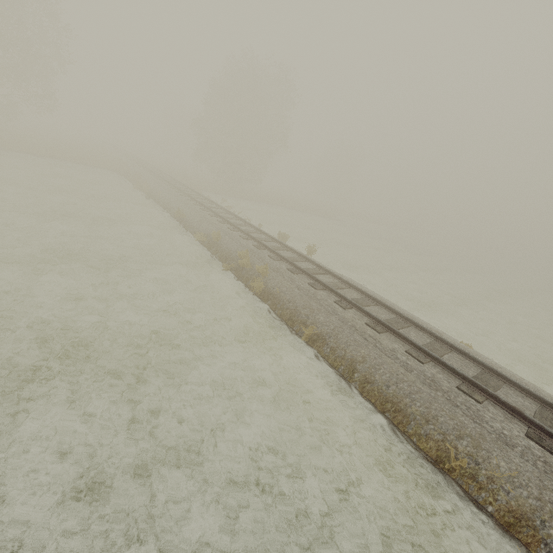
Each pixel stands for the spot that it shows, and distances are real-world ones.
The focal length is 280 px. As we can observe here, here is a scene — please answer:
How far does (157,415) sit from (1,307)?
5250 millimetres

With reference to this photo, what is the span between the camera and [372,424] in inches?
250

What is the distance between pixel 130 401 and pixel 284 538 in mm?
3634

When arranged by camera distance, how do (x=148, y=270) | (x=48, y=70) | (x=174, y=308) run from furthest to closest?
(x=48, y=70) → (x=148, y=270) → (x=174, y=308)

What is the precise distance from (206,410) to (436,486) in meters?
4.73

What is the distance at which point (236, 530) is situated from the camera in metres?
4.06

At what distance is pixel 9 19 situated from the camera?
20.8 m

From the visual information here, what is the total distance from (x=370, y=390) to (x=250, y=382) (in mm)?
2931

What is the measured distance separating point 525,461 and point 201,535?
6022 millimetres

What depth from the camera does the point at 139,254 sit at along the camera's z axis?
1227 cm

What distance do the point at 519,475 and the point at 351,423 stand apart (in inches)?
120

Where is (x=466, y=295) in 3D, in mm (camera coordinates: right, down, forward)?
(15037, 1473, 21922)

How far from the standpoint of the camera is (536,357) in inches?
541

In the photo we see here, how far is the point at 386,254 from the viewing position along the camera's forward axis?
93.5ft

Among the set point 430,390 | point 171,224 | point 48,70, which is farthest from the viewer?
point 48,70

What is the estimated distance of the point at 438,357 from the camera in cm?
750

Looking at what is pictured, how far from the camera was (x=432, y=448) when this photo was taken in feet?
18.2

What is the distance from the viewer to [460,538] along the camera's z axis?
4.79m

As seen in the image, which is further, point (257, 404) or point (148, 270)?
point (148, 270)

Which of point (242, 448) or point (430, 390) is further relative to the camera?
point (430, 390)

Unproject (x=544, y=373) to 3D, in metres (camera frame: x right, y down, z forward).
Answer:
(11.84, 4.29, 12.20)

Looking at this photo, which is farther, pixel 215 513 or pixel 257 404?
pixel 257 404

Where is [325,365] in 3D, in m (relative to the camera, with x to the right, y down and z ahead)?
(1.34, 2.46, 7.59)
